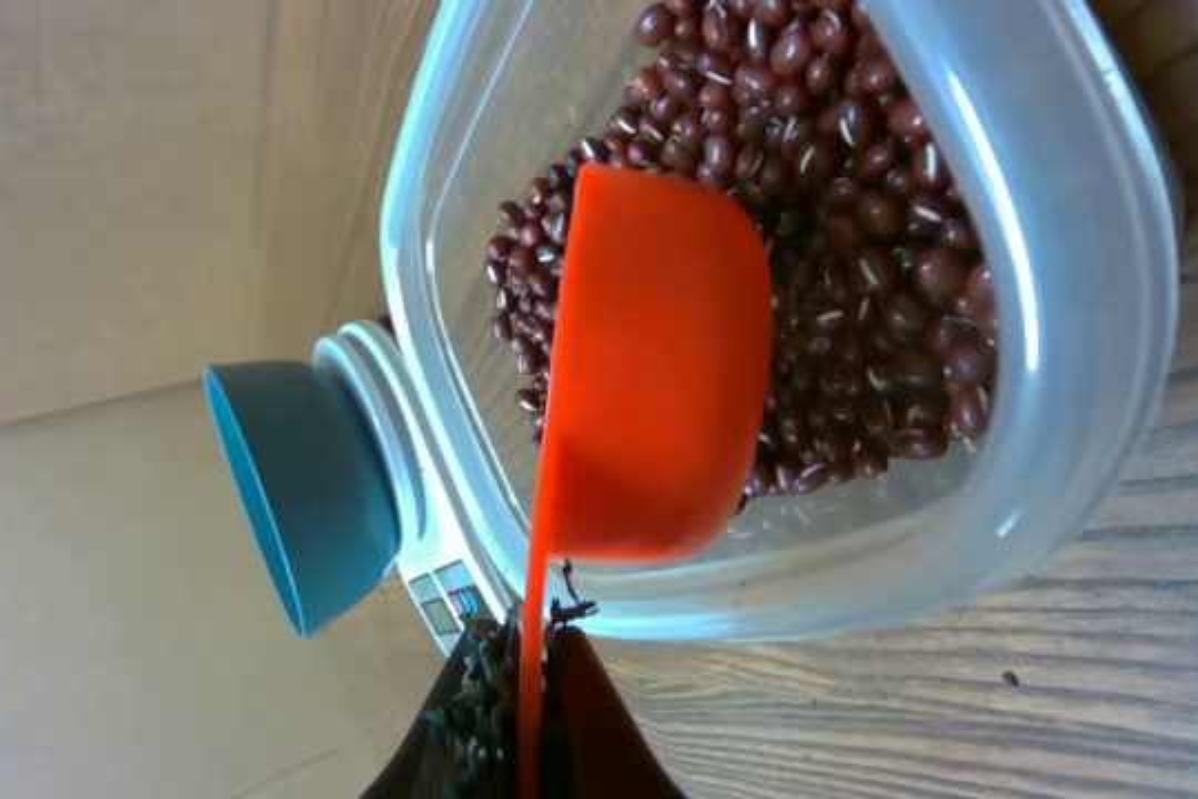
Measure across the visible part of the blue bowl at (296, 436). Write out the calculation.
Physical size ≈ 13.7 cm
Opposite edges: (271, 363), (355, 602)
Apparent size = √((355 − 271)² + (602 − 363)²) = 253 px
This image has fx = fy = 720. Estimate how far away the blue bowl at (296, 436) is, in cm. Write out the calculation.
Distance = focal length × physical size ÷ apparent size = 720 × 13.7 ÷ 253 = 39.0 cm
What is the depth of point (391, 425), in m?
0.381
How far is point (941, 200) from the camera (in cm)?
10.4
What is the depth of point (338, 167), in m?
0.440
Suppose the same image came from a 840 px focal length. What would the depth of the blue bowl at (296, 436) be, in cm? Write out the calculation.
Distance = focal length × physical size ÷ apparent size = 840 × 13.7 ÷ 253 = 45.5 cm
